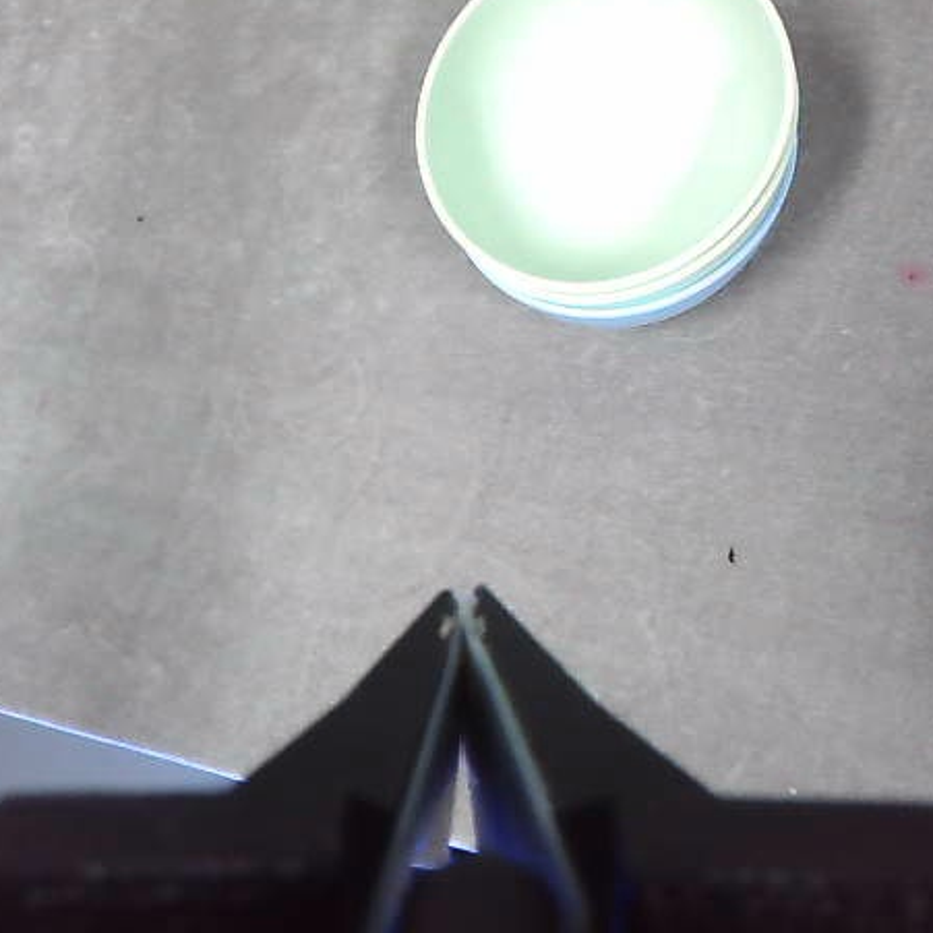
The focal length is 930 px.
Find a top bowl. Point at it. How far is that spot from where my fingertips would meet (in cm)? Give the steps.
Where the fingertips would meet: pixel (464, 613), depth: about 13.4 cm
Top bowl: pixel (607, 110), depth: about 42.3 cm
Ahead = object depth - fingertip depth = 42.3 - 13.4 = 28.9 cm
Right of the fingertips: about 6.4 cm
Down from the fingertips: about -17.2 cm
Distance = sqrt(ahead^2 + right^2 + down^2) = sqrt(28.9^2 + 6.4^2 + (-17.2)^2) = 34.2 cm
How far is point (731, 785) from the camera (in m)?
0.35
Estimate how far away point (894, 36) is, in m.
0.41
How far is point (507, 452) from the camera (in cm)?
40.8
